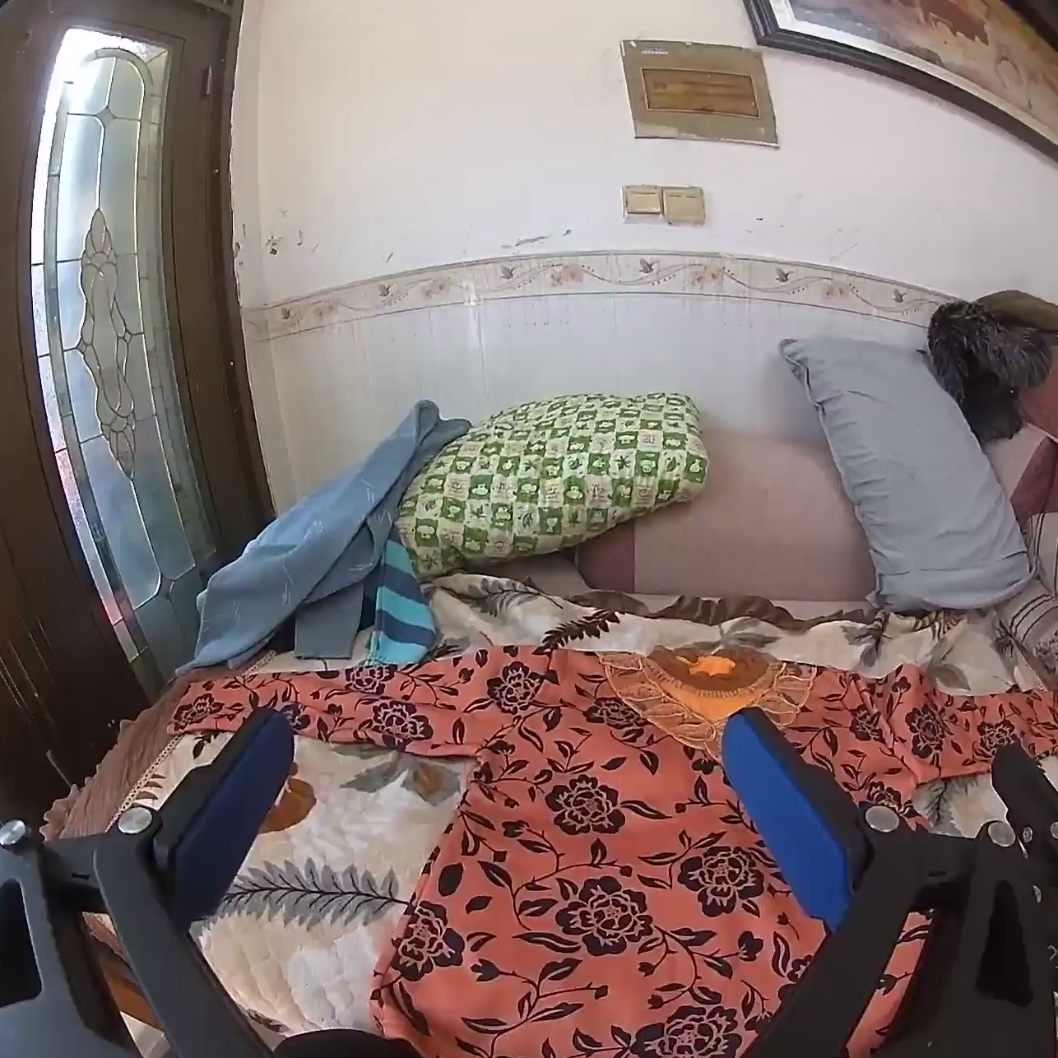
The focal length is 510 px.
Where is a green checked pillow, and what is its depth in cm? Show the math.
Pixel: (554, 473)
Edges: (399, 507), (702, 442)
Span in pixels = sqrt((702 - 399)**2 + (507 - 442)**2) = 310 px
Actual span ~ 49.5 cm
Distance = focal length * actual span / span in pixels = 510 * 49.5 / 310 = 81.4 cm
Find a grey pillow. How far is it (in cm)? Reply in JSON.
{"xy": [920, 547], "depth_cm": 58.9}
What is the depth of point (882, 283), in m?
0.75
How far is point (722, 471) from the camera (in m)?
0.82
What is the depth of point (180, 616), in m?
1.00
